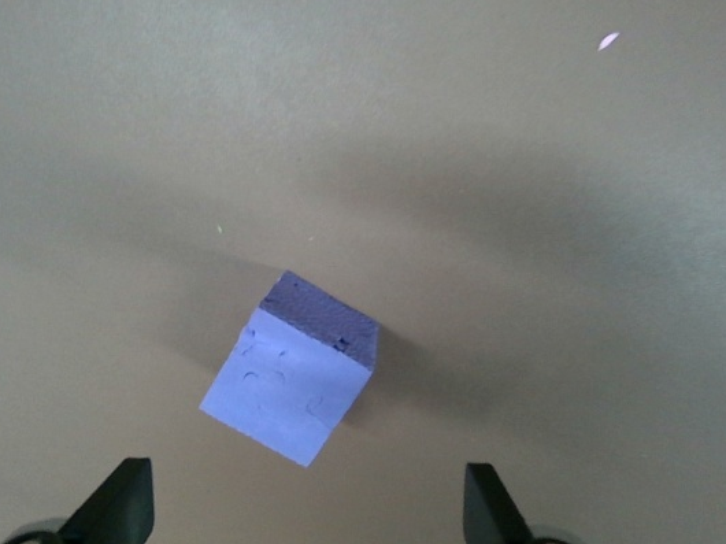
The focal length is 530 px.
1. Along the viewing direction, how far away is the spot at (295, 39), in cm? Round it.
26
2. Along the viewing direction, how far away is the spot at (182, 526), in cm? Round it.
33
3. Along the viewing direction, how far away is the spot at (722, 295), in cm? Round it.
28
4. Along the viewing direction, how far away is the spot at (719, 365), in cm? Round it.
29
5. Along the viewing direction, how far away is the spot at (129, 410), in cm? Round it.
31
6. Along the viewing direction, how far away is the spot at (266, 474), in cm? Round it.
32
